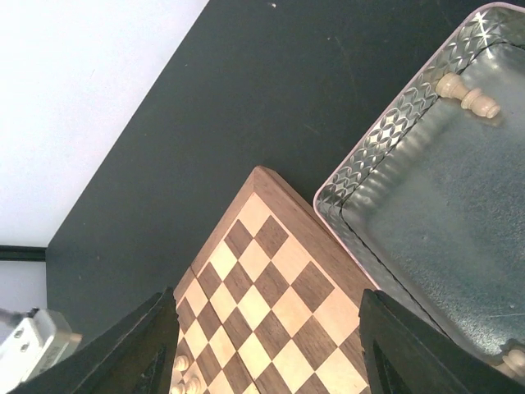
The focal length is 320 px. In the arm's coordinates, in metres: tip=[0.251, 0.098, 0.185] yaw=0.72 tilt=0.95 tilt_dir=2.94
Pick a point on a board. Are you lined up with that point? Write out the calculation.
Board: at (268, 304)
Where the gripper would land if it went straight down: (427, 292)
Gap right in the image ~ -0.129 m
Gap up in the image ~ -0.012 m
Image right, in the arm's axes = (cos(yaw), sin(yaw)) = (cos(0.72), sin(0.72)) = (0.752, 0.659)
Image up, in the arm's axes = (-sin(yaw), cos(yaw)) = (-0.659, 0.752)
Move = gap right * image right + gap up * image up = -0.129 * (0.752, 0.659) + (-0.012) * (-0.659, 0.752) = (-0.089, -0.094) m
New position = tip + move = (0.251, 0.098) + (-0.089, -0.094) = (0.162, 0.004) m
Length of the move = sqrt((-0.089)**2 + (-0.094)**2) = 0.129 m
Lined up (within 0.02 m)? 0.129 >= 0.02, so no
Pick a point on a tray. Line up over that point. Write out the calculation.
Tray: at (423, 203)
Where the gripper would land if it went straight down: (427, 292)
Gap right in the image ~ 0.004 m
Gap up in the image ~ 0.063 m
Image right, in the arm's axes = (cos(yaw), sin(yaw)) = (cos(0.72), sin(0.72)) = (0.752, 0.659)
Image up, in the arm's axes = (-sin(yaw), cos(yaw)) = (-0.659, 0.752)
Move = gap right * image right + gap up * image up = 0.004 * (0.752, 0.659) + 0.063 * (-0.659, 0.752) = (-0.039, 0.050) m
New position = tip + move = (0.251, 0.098) + (-0.039, 0.050) = (0.212, 0.148) m
Length of the move = sqrt((-0.039)**2 + 0.050**2) = 0.063 m
Lined up before the move (within 0.02 m)? 0.063 >= 0.02, so no
